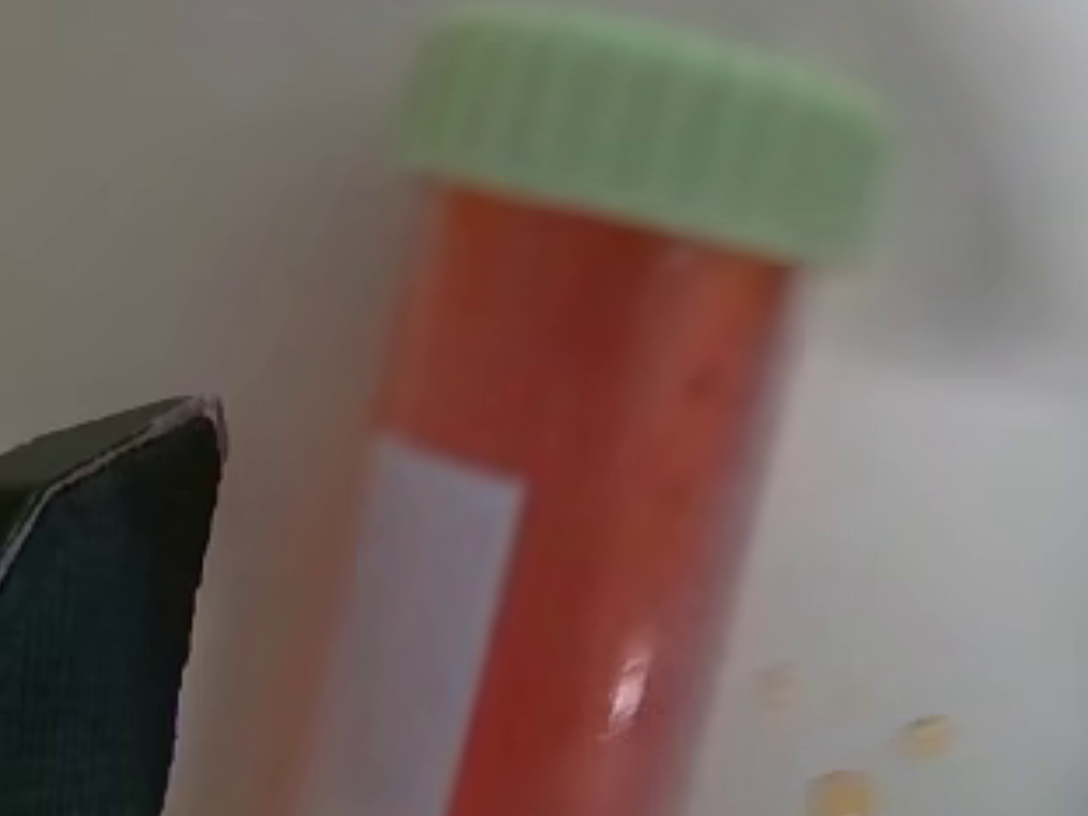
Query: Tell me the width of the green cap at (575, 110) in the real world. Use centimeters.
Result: about 1.4cm
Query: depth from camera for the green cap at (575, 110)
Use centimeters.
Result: about 9.5cm
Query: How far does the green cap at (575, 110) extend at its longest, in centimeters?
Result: about 3.8cm
